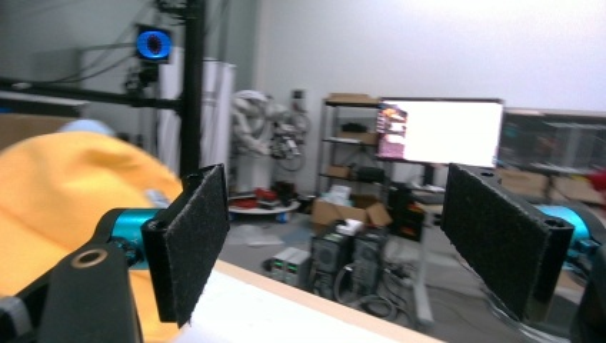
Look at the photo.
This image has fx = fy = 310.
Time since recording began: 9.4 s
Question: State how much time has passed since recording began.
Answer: 9.4 seconds have passed since recording began.

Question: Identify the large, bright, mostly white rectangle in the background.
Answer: A display screen.

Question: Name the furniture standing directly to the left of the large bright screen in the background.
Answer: A shelving unit.

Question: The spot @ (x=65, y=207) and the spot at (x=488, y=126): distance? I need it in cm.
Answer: About 181 cm.

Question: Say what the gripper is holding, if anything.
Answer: Nothing, it's empty.

